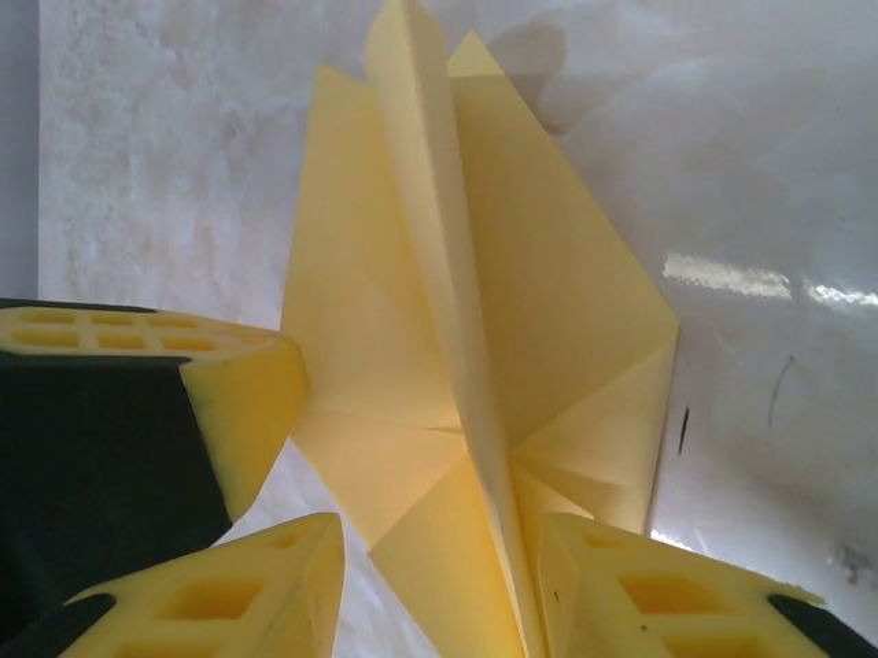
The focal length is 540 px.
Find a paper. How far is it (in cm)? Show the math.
Position in the image: (464, 287)
Edges: (300, 443), (611, 226)
Apparent size = √((611 - 300)² + (443 - 226)²) = 379 px
True size ≈ 9.0 cm
Depth = focal length · true size / apparent size = 540 · 9.0 / 379 = 12.8 cm
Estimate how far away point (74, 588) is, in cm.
8.1
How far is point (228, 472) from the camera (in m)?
0.095
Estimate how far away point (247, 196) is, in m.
0.225
